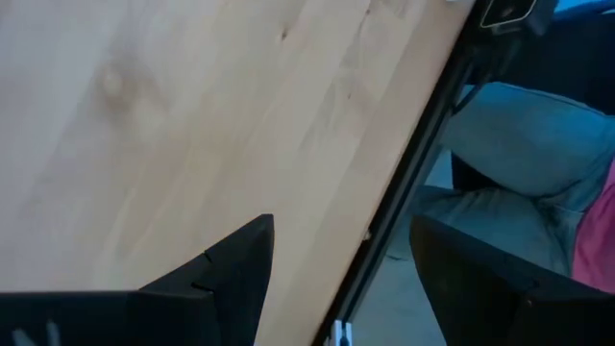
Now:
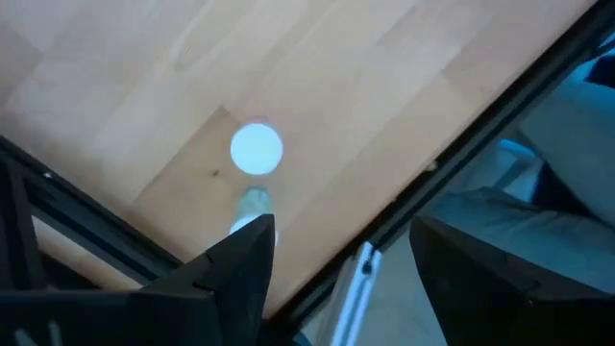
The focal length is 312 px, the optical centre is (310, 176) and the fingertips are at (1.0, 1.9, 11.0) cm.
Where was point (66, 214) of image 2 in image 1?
out of view
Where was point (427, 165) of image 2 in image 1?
[364, 235]
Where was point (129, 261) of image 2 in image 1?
out of view
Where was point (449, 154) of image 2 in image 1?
[377, 221]
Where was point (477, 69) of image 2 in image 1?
[376, 151]
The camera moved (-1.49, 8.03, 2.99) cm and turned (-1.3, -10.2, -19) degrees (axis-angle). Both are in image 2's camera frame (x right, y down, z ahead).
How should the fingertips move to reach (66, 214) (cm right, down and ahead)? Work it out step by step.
Same point in image 1: out of view, so can't triangulate
Depth by eye ≈ 19.6 cm
Right of the camera ≈ -15.5 cm
Down from the camera ≈ 2.5 cm
From the fingertips = (right, down, depth) - fingertips = (-15.5, 2.5, 19.6) - (1.0, 1.9, 11.0) = (-16.5, 0.6, 8.6) cm
Between the fingers? no
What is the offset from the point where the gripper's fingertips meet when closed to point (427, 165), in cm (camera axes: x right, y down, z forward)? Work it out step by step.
Same point in image 1: (364, 235)
Lens distortion: small
Without the rotation = (364, 235) rotated by (1.3, 10.2, 19) degrees = (400, 254)
Shift in y = 254 - 165 = 89 px
Pixels from centre = 254 - 176 = 78 px
Depth = (focal length · move down - pixels from centre · move ahead) / shift = (312 · 8.03 - 78 · 2.99) / 89 = (2505.36 - 233.22) / 89 = 2272.14 / 89 = 25.5 cm
Right of the camera = (x - centre x) · depth / focal length = (427 - 310) · 25.5 / 312 = 9.6 cm
Down from the camera = (y - centre y) · depth / focal length = (165 - 176) · 25.5 / 312 = -0.9 cm
From the fingertips = (right, down, depth) - fingertips = (9.6, -0.9, 25.5) - (1.0, 1.9, 11.0) = (8.6, -2.8, 14.5) cm
Between the fingers? no
